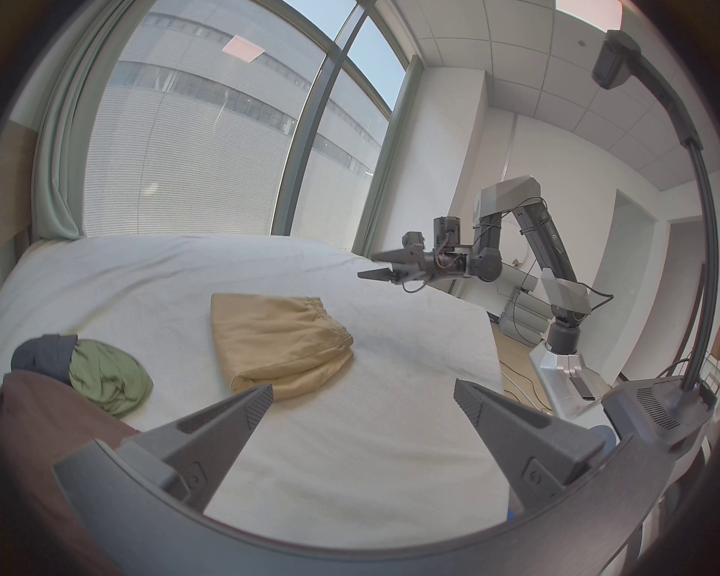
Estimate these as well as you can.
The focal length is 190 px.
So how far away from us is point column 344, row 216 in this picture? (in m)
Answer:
1.968 m or so.
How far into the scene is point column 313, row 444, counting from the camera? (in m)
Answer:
0.196 m or so.
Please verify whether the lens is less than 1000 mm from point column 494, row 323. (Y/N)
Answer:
N.
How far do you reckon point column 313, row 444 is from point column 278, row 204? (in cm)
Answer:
The distance is about 155.7 cm.
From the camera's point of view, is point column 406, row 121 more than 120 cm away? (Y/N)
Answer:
Y.
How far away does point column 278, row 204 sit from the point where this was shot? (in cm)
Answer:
Approximately 137.2 cm.
